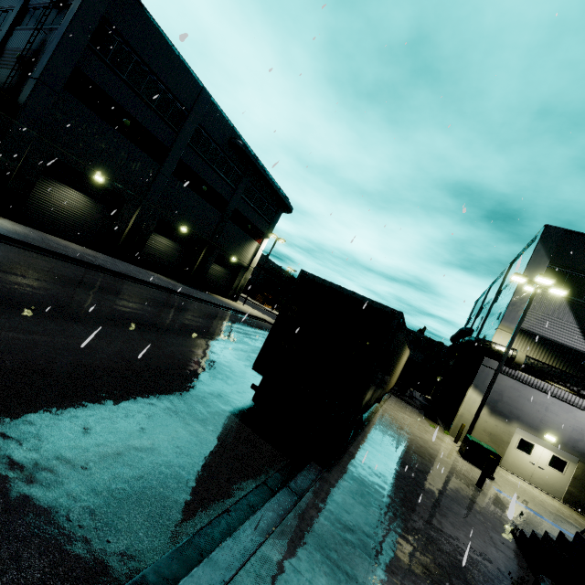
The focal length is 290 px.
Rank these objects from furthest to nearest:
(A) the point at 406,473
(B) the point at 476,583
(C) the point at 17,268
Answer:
1. (C) the point at 17,268
2. (A) the point at 406,473
3. (B) the point at 476,583

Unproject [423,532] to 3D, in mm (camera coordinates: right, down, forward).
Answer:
(2593, 4742, 5781)

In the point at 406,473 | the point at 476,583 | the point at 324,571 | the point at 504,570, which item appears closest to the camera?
the point at 324,571

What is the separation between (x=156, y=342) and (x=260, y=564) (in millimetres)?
7699

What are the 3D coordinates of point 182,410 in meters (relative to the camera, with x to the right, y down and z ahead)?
(-2.38, 2.56, 6.33)

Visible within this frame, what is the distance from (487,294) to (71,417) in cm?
3847

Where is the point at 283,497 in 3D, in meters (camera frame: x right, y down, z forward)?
(-0.14, 3.29, 4.69)

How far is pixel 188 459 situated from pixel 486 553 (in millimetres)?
6579

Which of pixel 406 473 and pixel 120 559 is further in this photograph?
pixel 406 473

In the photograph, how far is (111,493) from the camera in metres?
3.65

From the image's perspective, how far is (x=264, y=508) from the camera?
424 cm

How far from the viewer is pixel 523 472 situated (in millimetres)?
16859

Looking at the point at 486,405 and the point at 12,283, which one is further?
the point at 486,405

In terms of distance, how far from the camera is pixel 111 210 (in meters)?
21.2

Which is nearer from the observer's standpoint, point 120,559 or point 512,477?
point 120,559

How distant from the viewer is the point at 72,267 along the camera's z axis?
46.3 feet

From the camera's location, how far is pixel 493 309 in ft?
82.5

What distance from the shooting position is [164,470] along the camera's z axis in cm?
445

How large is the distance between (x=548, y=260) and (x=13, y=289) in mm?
26233

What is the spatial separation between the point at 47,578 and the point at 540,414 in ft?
74.1

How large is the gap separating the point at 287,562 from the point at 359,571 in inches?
46.6

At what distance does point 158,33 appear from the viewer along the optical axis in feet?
62.2

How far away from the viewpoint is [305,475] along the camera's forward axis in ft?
18.5
